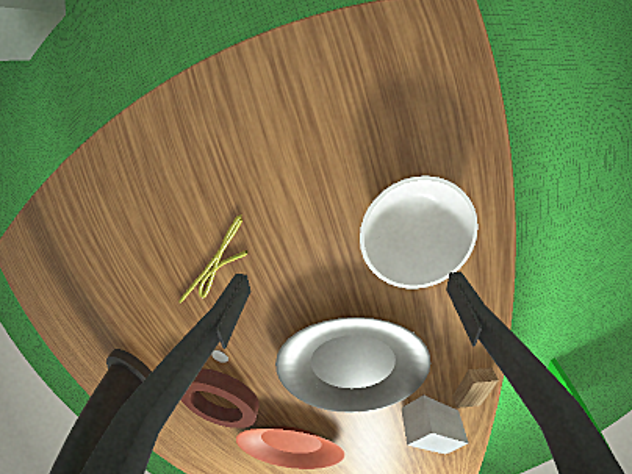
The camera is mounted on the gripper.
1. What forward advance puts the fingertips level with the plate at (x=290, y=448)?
0.075 m
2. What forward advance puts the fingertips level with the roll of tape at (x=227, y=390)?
0.062 m
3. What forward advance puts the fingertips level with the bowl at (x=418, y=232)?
0.085 m
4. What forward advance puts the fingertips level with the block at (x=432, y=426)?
0.036 m
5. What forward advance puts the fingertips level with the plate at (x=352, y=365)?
0.082 m
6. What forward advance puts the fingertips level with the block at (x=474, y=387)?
0.063 m
